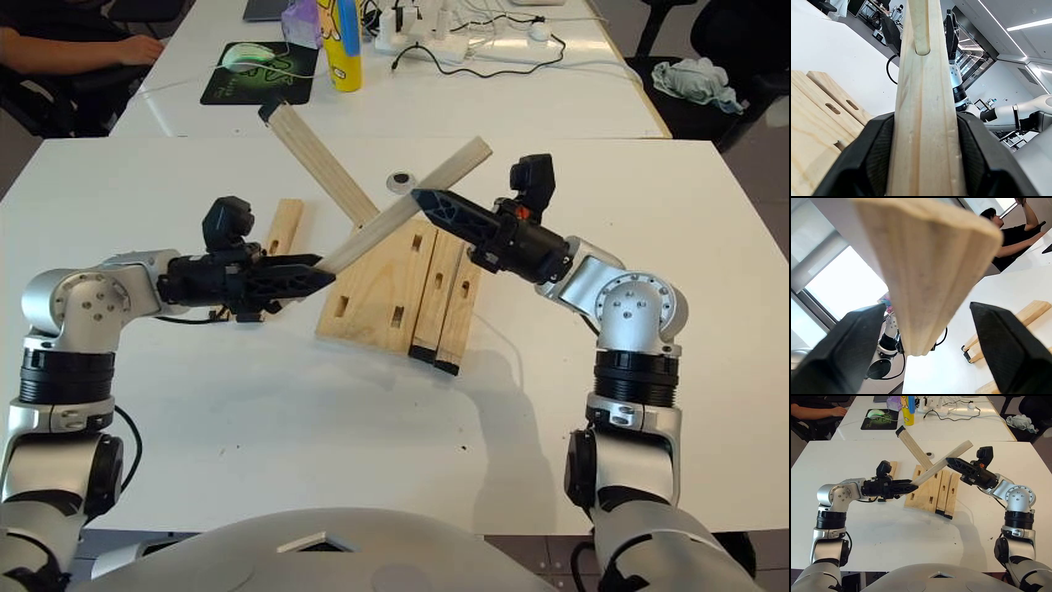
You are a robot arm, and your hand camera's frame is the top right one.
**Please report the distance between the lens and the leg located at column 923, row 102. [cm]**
About 8.3 cm

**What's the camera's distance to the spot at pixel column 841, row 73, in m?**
About 0.354 m

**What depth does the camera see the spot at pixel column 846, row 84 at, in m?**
About 0.334 m

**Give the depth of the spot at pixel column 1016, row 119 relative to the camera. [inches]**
About 12.6 in

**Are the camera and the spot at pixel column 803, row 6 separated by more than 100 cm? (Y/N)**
N

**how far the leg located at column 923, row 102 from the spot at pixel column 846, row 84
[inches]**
About 13.1 in

